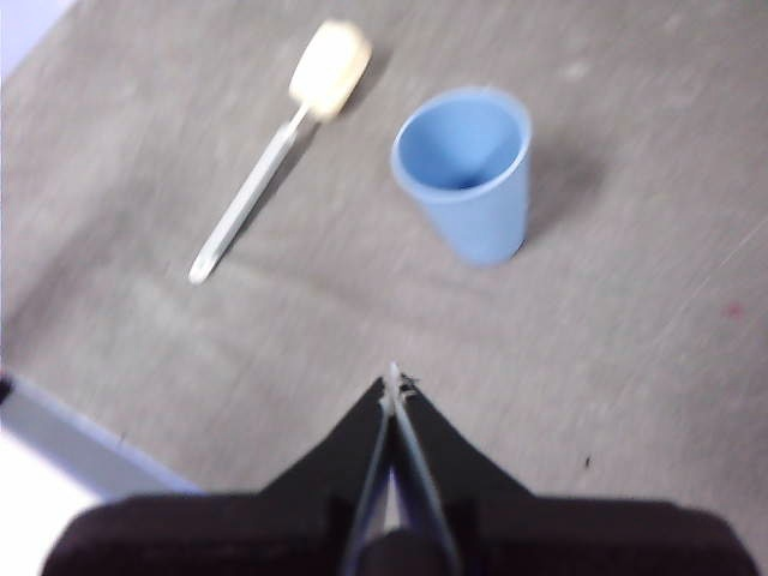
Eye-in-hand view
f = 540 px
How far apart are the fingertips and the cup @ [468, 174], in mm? 296 mm
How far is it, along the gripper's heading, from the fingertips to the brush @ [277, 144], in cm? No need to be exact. 41 cm
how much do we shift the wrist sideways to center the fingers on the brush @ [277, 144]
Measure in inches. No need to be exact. left: 4 in
